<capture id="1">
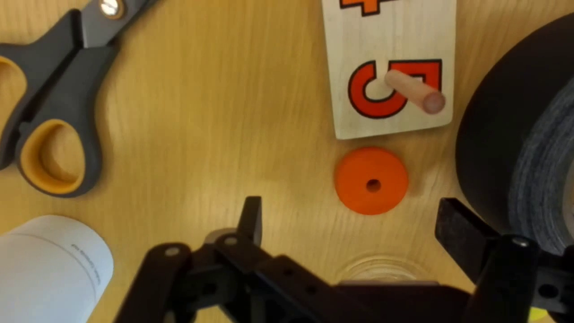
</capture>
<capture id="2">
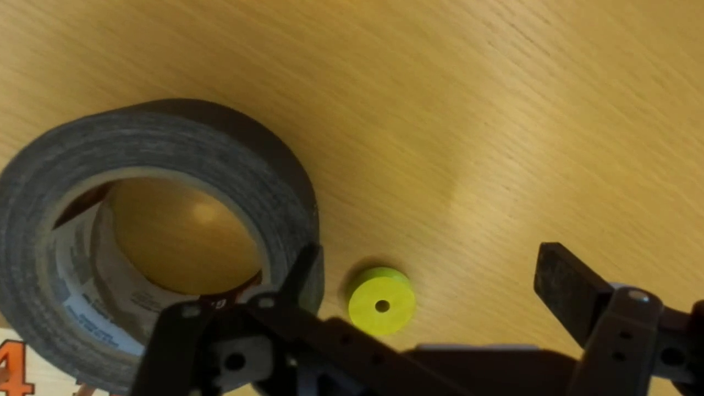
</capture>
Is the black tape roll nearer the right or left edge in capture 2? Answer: Left.
